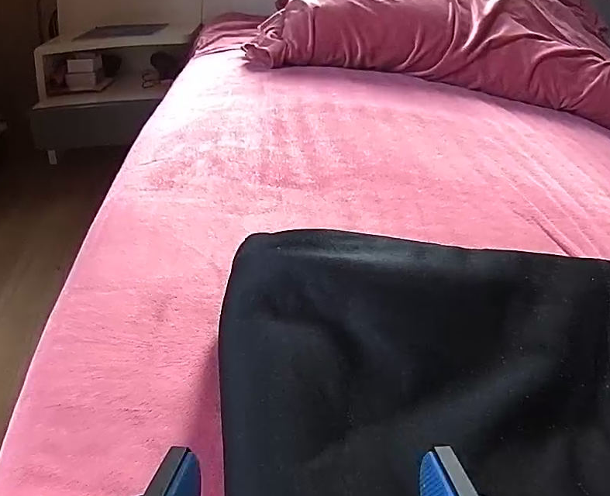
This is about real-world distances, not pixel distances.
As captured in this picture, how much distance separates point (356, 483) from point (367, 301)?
0.346 feet

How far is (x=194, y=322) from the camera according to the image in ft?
1.090

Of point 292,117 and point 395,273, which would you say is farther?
point 292,117

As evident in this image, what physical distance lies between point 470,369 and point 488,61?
3.007 feet

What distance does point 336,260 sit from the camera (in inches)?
10.85

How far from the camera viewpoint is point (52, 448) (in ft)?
0.811

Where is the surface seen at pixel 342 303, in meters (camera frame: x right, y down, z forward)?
(0.020, 0.030, 0.257)

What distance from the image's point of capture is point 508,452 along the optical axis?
0.663 feet

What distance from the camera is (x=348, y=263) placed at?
273 millimetres

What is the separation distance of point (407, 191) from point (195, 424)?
1.139 feet

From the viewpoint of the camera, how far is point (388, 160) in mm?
580

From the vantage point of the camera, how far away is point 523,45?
0.951 m

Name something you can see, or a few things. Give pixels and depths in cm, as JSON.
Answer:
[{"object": "white nightstand", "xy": [103, 80], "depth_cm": 145.5}, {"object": "crumpled pink duvet", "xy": [491, 42], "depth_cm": 94.6}, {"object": "black pants", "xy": [421, 398], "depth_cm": 22.4}, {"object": "pink bed", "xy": [398, 173], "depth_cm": 55.2}]

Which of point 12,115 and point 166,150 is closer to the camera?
point 166,150

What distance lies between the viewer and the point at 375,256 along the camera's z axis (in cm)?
27.7

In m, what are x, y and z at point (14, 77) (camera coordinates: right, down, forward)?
(-1.151, -0.734, 1.591)

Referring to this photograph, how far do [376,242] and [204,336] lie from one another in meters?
0.133
